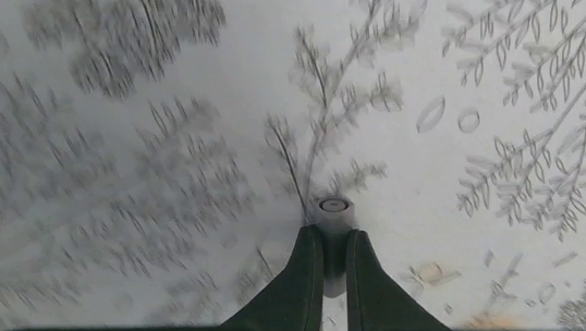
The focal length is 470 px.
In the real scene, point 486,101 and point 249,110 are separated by 67 mm, point to point.
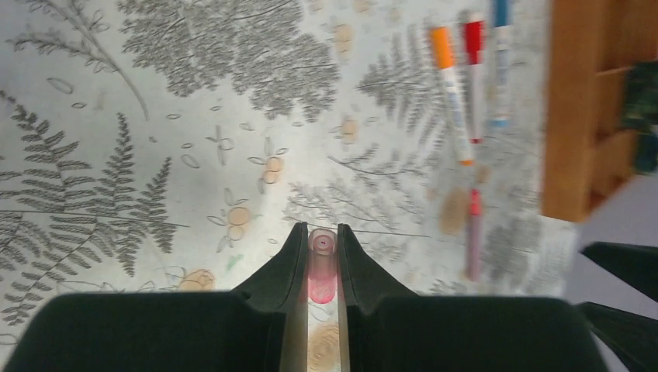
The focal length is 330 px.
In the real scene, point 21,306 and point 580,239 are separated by 713 mm, point to point.
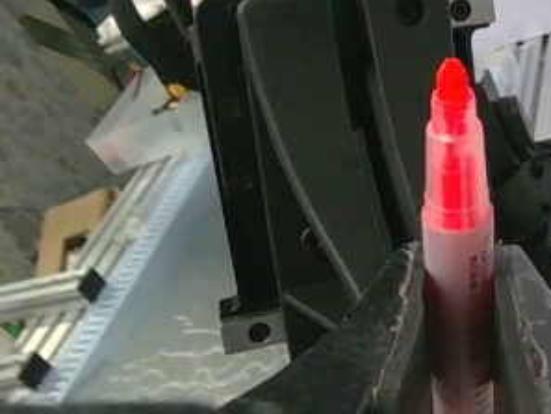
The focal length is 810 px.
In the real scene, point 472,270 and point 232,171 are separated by 104 mm, point to point.
